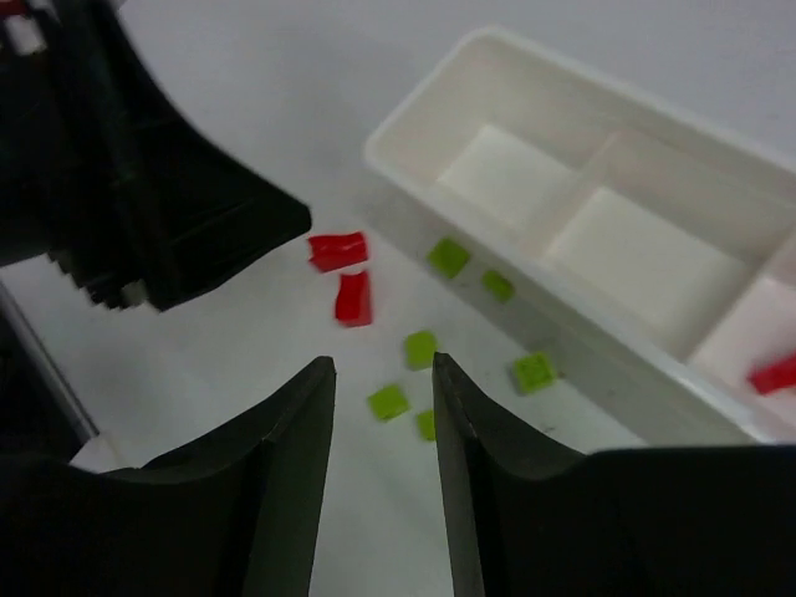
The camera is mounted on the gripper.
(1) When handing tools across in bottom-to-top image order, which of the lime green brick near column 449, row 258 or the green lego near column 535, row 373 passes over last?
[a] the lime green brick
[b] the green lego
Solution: [a]
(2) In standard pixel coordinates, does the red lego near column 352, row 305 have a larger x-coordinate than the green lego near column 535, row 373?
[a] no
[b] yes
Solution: [a]
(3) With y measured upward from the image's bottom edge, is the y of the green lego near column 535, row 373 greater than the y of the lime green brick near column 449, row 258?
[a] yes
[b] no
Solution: [b]
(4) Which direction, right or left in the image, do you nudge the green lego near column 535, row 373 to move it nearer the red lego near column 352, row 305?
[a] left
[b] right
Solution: [a]
